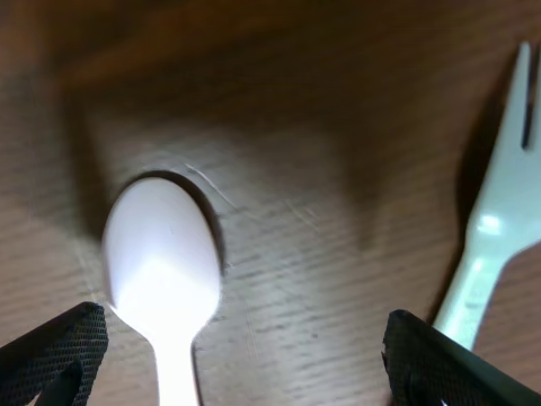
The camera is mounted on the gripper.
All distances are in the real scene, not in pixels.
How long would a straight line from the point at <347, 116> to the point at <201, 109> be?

3.7 cm.

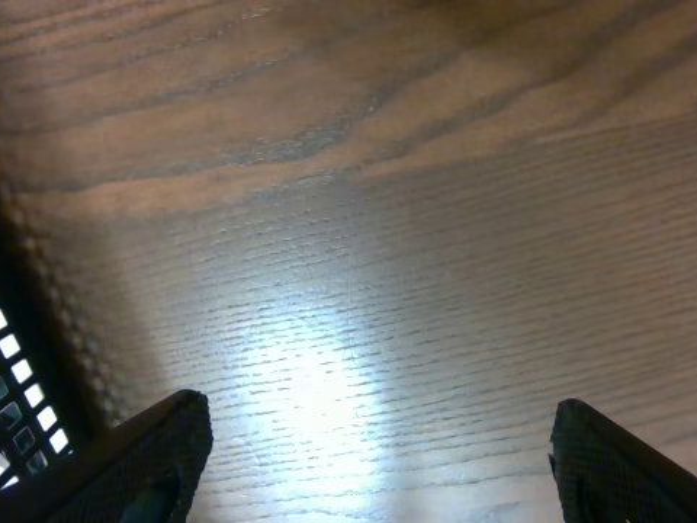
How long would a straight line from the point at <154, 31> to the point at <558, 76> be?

16.2 cm.

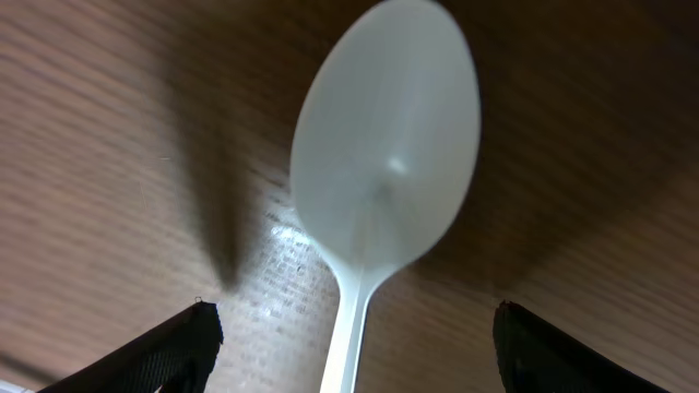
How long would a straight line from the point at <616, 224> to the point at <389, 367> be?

8.1 cm.

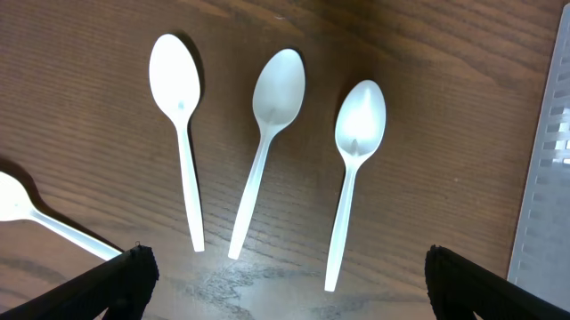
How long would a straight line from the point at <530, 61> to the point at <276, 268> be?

26.7 cm.

